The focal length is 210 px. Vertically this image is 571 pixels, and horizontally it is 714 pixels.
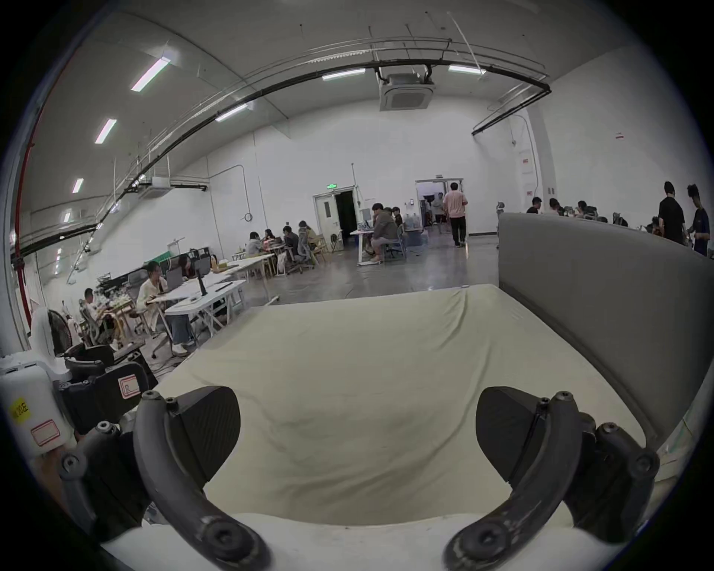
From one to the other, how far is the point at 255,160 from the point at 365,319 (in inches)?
320.47

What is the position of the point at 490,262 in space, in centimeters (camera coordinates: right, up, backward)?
(266.1, 46.3, -365.3)

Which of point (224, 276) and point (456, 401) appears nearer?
point (456, 401)

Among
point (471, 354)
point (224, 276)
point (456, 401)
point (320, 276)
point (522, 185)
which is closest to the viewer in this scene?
point (456, 401)

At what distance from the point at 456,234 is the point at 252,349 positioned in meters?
5.737

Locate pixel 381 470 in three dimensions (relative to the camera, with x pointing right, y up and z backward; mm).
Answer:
(61, -450, -384)

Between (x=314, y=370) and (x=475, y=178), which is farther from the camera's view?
(x=475, y=178)

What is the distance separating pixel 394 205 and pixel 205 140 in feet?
24.491

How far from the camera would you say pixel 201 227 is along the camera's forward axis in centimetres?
750.9

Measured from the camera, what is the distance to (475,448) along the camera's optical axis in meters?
0.376

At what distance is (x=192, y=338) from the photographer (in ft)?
6.848

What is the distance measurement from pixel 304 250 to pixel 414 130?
17.772 ft

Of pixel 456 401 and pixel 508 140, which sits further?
pixel 508 140

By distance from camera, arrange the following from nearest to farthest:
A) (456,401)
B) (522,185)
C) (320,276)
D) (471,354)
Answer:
1. (456,401)
2. (471,354)
3. (320,276)
4. (522,185)

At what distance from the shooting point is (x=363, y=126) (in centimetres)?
577.6

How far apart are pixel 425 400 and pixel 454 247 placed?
5.540 metres

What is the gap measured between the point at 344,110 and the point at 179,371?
8.069 m

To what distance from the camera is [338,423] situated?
1.806 ft

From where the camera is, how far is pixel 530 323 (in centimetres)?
79.6

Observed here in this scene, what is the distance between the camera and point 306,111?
223.08 inches

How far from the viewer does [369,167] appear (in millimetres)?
6270

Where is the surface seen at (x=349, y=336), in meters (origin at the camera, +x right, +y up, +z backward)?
(-0.035, -0.252, -1.032)

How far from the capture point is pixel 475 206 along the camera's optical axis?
20.459 feet
